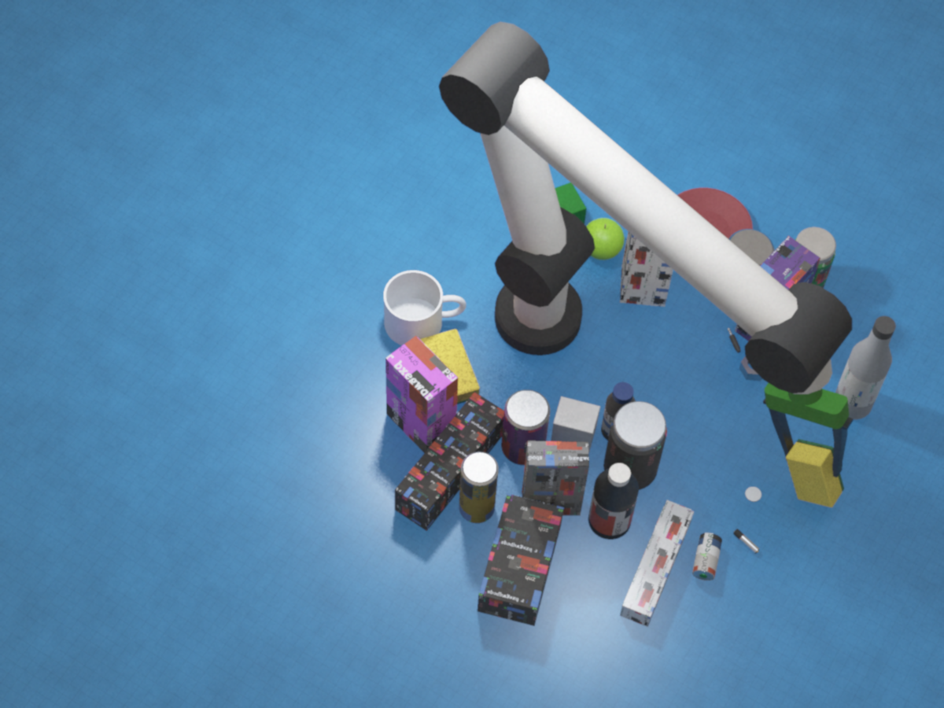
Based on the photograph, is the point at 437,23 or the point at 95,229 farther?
the point at 437,23

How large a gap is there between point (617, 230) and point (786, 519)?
1.728 feet

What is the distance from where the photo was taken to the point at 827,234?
296.5cm

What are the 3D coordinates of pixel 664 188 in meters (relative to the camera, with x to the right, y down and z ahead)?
(0.257, -0.222, 2.585)

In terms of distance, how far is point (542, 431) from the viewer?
2.80 m

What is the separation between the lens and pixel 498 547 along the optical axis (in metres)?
2.74

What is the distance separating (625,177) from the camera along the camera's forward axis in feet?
8.41

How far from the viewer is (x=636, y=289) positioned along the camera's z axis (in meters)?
2.98

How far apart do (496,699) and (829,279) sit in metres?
0.88

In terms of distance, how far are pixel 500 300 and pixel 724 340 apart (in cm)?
35.4

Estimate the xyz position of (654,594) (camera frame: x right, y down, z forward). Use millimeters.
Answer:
(259, 341, 2739)

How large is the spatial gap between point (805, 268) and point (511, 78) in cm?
60.1

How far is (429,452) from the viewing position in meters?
2.81

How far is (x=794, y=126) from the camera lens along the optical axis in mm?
3205

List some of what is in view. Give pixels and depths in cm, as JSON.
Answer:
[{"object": "bottle", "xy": [868, 369], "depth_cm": 280.8}]

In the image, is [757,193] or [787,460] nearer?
[787,460]

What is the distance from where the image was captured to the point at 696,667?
272.6 centimetres

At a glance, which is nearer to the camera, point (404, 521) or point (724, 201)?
point (404, 521)
